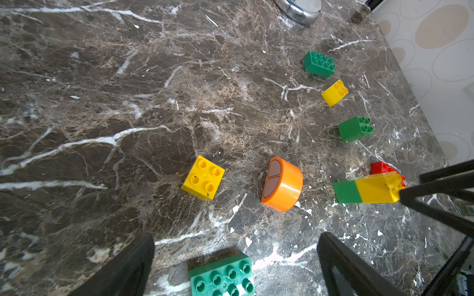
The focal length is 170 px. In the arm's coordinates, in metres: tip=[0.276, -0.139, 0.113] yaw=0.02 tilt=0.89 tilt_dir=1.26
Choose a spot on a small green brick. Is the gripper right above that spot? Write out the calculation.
Small green brick: pixel (226, 275)
Where the gripper would land: (200, 228)
Error right in the picture ≈ 0.025 m
Error up in the picture ≈ -0.041 m
Picture right, in the arm's axes = (cos(yaw), sin(yaw)) = (cos(0.02), sin(0.02)) = (1.000, 0.020)
Picture up, in the arm's axes = (-sin(yaw), cos(yaw)) = (-0.020, 1.000)
Move = error right * picture right + error up * picture up = 0.025 * (1.000, 0.020) + (-0.041) * (-0.020, 1.000) = (0.026, -0.041) m
New position = tip + move = (0.276, -0.139) + (0.026, -0.041) = (0.302, -0.180) m
Length of the move = sqrt(0.026^2 + (-0.041)^2) = 0.049 m
Lined up (within 0.02 m)? 0.049 >= 0.02, so no
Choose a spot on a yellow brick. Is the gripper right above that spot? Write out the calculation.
Yellow brick: pixel (201, 183)
Where the gripper would land: (200, 228)
Error right in the picture ≈ -0.009 m
Error up in the picture ≈ 0.040 m
Picture right, in the arm's axes = (cos(yaw), sin(yaw)) = (cos(0.02), sin(0.02)) = (1.000, 0.020)
Picture up, in the arm's axes = (-sin(yaw), cos(yaw)) = (-0.020, 1.000)
Move = error right * picture right + error up * picture up = -0.009 * (1.000, 0.020) + 0.040 * (-0.020, 1.000) = (-0.010, 0.040) m
New position = tip + move = (0.276, -0.139) + (-0.010, 0.040) = (0.266, -0.099) m
Length of the move = sqrt((-0.010)^2 + 0.040^2) = 0.041 m
Lined up (within 0.02 m)? 0.041 >= 0.02, so no
